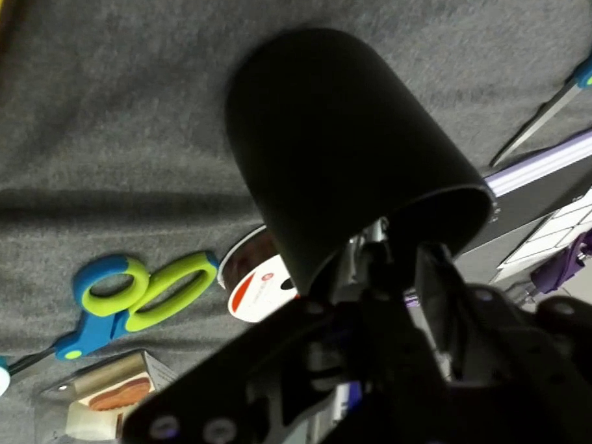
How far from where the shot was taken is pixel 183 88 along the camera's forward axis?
20.4cm

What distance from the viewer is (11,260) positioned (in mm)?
242

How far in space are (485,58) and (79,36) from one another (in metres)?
0.215

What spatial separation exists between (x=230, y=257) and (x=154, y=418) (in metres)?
0.238

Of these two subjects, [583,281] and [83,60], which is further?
[583,281]

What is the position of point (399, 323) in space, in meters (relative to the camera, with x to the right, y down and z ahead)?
(0.024, 0.023, 0.108)

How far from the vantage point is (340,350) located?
0.393 feet

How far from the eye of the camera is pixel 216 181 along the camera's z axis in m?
0.257

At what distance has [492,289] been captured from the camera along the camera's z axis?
13.0cm

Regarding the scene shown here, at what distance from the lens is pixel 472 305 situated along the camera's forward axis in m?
0.121

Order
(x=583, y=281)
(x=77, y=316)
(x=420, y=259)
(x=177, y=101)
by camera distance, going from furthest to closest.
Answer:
(x=583, y=281) → (x=77, y=316) → (x=177, y=101) → (x=420, y=259)

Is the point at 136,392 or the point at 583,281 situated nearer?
the point at 136,392

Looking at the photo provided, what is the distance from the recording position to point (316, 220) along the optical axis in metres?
0.156

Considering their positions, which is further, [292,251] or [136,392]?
[136,392]

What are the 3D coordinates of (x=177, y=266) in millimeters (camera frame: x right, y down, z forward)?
(-73, 27, 299)

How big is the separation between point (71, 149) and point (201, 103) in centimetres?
5.7

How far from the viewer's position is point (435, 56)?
255 mm

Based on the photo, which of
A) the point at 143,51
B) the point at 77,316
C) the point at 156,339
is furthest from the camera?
the point at 156,339

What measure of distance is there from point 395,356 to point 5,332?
0.271 meters

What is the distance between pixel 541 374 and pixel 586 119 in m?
0.396

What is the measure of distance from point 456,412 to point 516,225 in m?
0.494

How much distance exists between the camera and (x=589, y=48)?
31.0 centimetres

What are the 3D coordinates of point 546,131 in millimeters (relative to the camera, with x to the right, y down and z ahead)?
(210, -76, 390)
